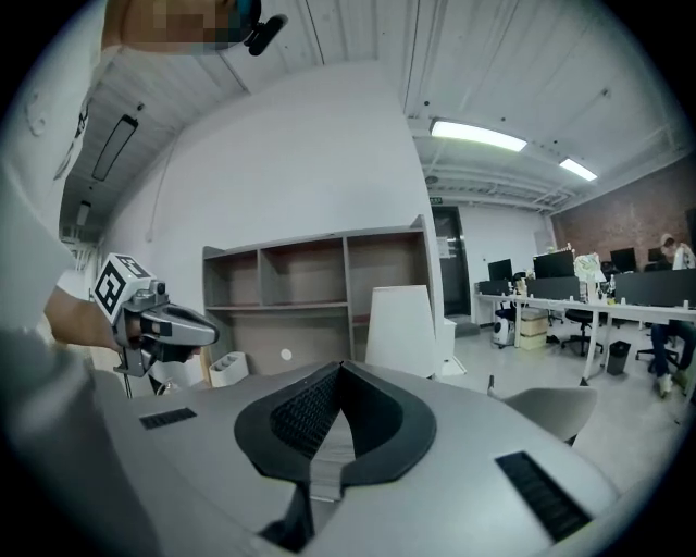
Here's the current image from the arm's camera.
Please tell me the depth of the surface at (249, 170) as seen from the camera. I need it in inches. 27.8 inches
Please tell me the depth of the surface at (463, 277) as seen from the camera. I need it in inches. 119.3 inches
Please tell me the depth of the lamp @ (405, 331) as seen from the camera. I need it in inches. 11.1 inches
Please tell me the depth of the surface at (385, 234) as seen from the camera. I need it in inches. 19.8 inches
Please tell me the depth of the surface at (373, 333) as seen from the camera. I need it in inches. 12.7 inches
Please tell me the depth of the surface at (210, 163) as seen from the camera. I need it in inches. 29.9 inches
